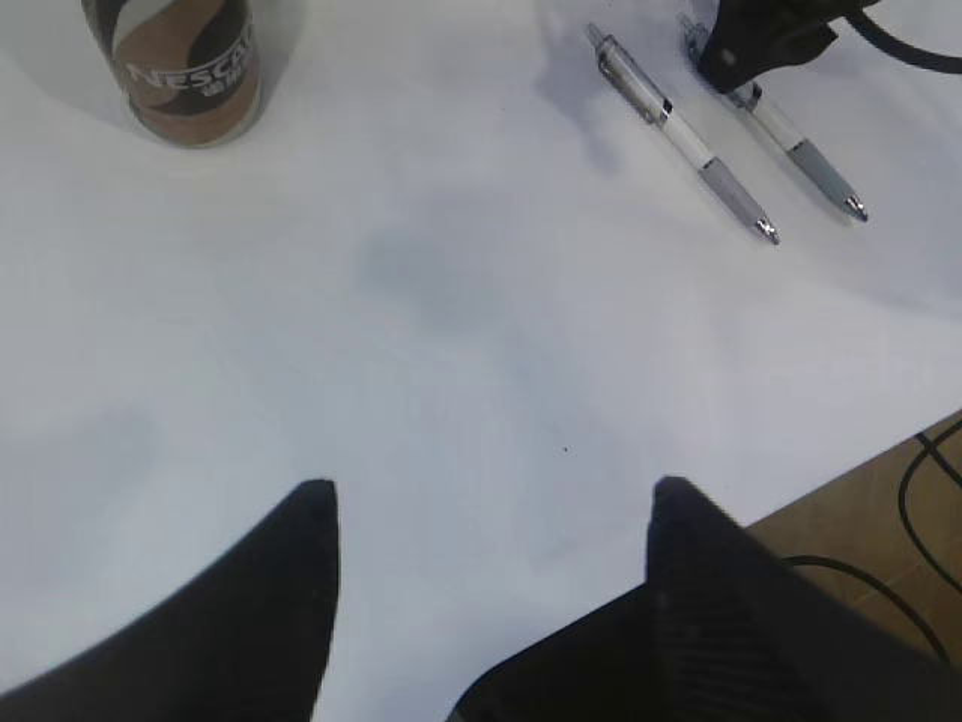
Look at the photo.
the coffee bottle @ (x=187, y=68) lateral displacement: left 11.1 cm
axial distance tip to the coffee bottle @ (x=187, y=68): 18.7 cm
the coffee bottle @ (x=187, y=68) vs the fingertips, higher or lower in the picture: higher
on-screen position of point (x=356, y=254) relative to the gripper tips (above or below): above
